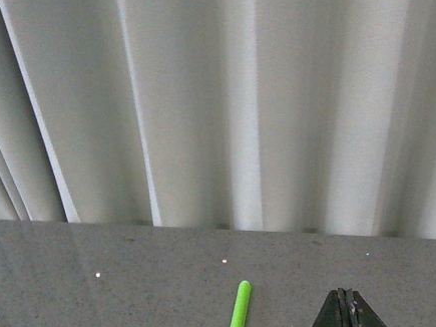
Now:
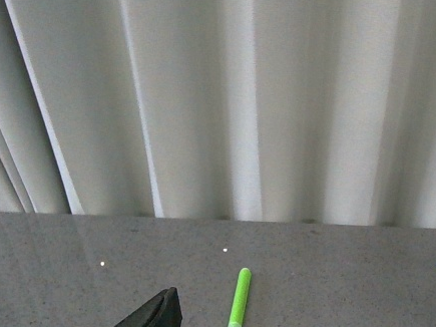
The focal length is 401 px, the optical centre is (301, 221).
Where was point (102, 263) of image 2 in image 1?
[98, 274]
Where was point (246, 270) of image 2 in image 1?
[245, 282]
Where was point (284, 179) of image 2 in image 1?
[285, 187]
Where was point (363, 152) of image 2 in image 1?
[367, 161]
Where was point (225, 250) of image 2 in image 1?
[224, 261]
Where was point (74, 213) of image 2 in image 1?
[70, 221]
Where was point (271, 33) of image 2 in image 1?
[273, 39]
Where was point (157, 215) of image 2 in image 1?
[155, 223]
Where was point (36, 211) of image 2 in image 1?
[31, 218]
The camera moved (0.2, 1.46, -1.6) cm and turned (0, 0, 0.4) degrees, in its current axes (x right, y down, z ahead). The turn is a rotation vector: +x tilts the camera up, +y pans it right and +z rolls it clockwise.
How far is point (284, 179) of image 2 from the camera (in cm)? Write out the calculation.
Same point in image 1: (285, 187)
Lens distortion: small
Corrected for the turn = (285, 187) rotated by (0, 0, -0.4) degrees = (285, 187)
Parallax in y = 187 - 179 = 8 px, too small to triangulate
Depth ≈ 62.5 cm
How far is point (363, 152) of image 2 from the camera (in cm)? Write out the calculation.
Same point in image 1: (367, 161)
Lens distortion: small
Corrected for the turn = (367, 161) rotated by (0, 0, -0.4) degrees = (367, 161)
Parallax in y = 161 - 152 = 9 px, too small to triangulate
Depth ≈ 58.8 cm
